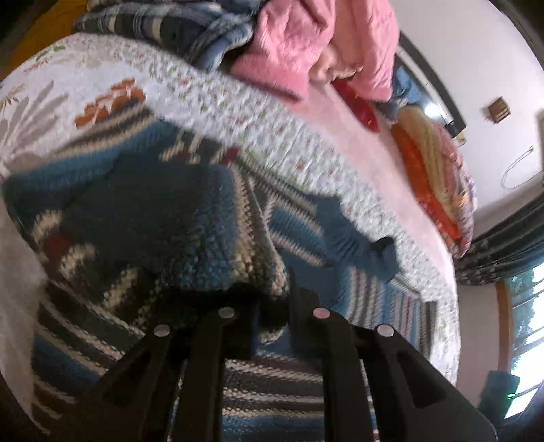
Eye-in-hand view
**Guess how far pixel (200,153) is from the lens.
A) 18.2 centimeters B) 36.3 centimeters C) 72.2 centimeters**
A)

**Please tell me the depth of pixel (115,237) as seen from the camera.
A) 10.3 centimeters B) 55.4 centimeters C) 18.0 centimeters D) 31.6 centimeters**
A)

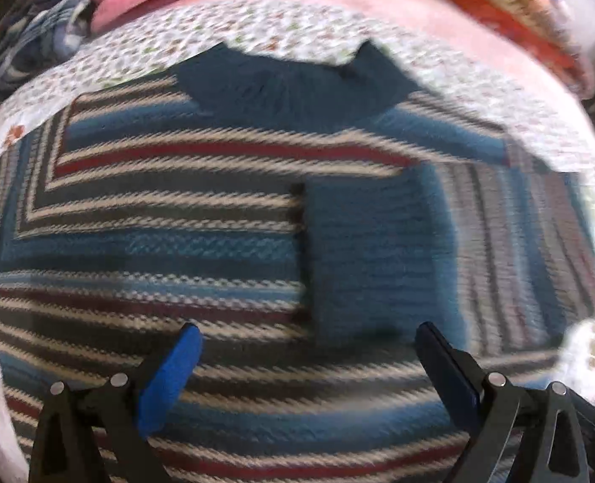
**Guess how far pixel (118,235) is from the lens.
A) 13.2 centimeters B) 8.4 centimeters**
A)

**Please tell me the depth of pixel (145,178) as seen from the camera.
A) 14.3 centimeters B) 8.3 centimeters**
A)

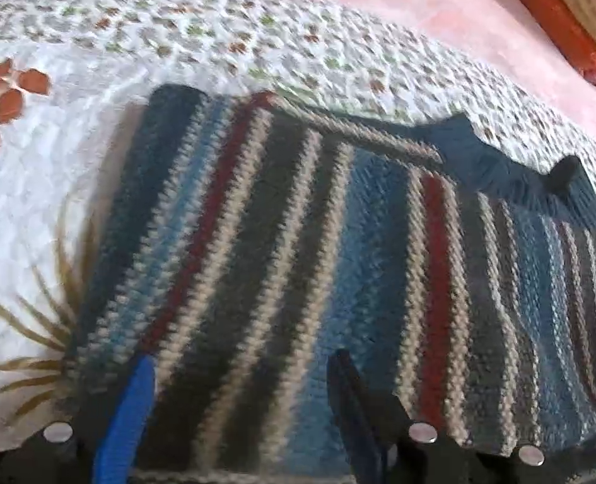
**Guess how far pixel (470,340) is from the lens.
A) 15.6 centimeters B) 32.4 centimeters C) 7.5 centimeters**
A)

**Please tell me the depth of pixel (555,128) as seen from the camera.
A) 35.3 centimeters B) 60.6 centimeters**
A)

